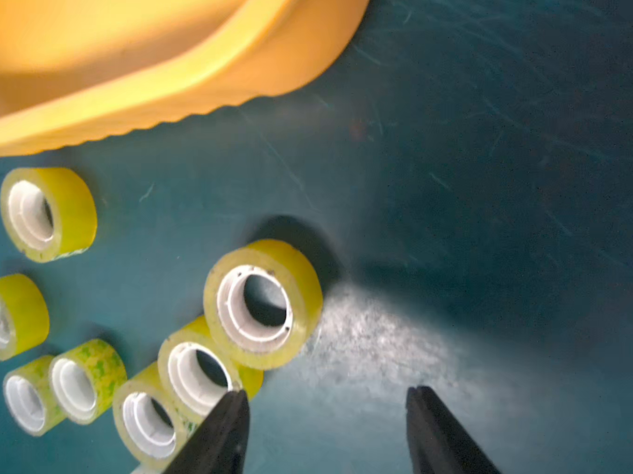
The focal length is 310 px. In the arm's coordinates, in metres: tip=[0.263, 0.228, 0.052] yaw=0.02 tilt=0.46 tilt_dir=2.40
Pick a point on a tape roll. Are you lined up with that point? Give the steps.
Tape roll: at (263, 303)
Spot straight below the gripper: (353, 351)
Error right in the picture ≈ -0.043 m
Error up in the picture ≈ 0.015 m
Picture right, in the arm's axes = (cos(yaw), sin(yaw)) = (cos(0.02), sin(0.02)) = (1.000, 0.020)
Picture up, in the arm's axes = (-sin(yaw), cos(yaw)) = (-0.020, 1.000)
Move = error right × picture right + error up × picture up = -0.043 × (1.000, 0.020) + 0.015 × (-0.020, 1.000) = (-0.043, 0.014) m
Target = tip + move = (0.263, 0.228) + (-0.043, 0.014) = (0.220, 0.242) m
Distance to move = √((-0.043)² + 0.014²) = 0.045 m
Lined up (within 0.02 m)? 0.045 ≥ 0.02, so no
